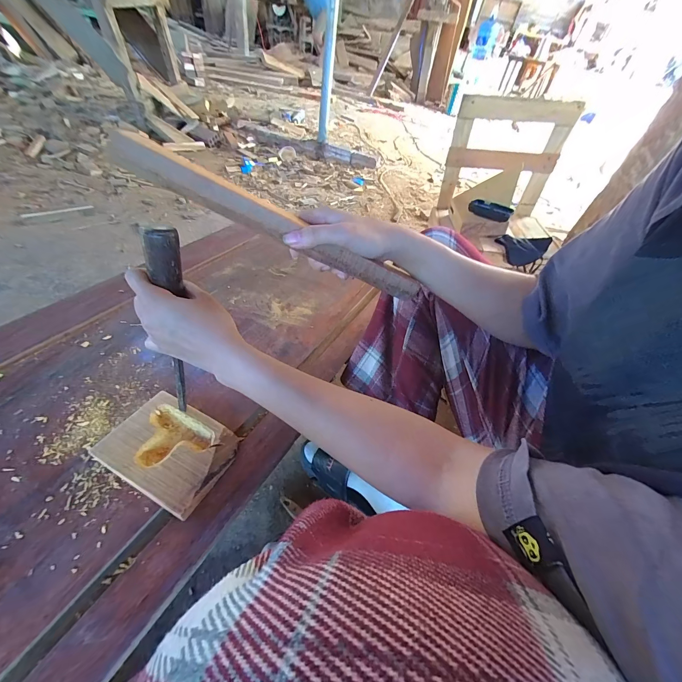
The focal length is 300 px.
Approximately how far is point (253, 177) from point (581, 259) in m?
1.72

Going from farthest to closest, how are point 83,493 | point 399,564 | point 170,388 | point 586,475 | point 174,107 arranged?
point 174,107 → point 170,388 → point 83,493 → point 586,475 → point 399,564

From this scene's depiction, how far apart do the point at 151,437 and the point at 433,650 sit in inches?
16.31

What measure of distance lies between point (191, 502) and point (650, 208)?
0.50m

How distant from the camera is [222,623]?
2.94 inches

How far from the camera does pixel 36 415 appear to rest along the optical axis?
408 mm

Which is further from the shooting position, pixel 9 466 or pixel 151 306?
pixel 9 466

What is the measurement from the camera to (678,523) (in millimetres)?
114

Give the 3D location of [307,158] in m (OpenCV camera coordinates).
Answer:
(-0.220, -1.213, 2.007)

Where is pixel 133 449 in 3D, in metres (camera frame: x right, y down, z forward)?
(-0.253, 0.132, 0.367)

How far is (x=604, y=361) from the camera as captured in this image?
0.23 metres

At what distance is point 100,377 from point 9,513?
0.19 m

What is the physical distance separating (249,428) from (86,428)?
21.0cm

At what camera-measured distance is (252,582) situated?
8.5 centimetres

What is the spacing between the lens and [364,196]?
1.67 meters

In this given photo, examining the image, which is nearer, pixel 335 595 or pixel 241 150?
pixel 335 595

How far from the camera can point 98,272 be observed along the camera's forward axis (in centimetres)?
92.5

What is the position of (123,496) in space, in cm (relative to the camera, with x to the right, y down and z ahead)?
(-25.3, 18.1, 35.1)

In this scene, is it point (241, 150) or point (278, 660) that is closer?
point (278, 660)

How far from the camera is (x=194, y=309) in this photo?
0.29 metres

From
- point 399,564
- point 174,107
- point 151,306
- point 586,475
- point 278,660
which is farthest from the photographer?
point 174,107

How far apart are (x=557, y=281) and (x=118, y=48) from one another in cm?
250.2

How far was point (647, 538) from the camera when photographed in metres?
0.11
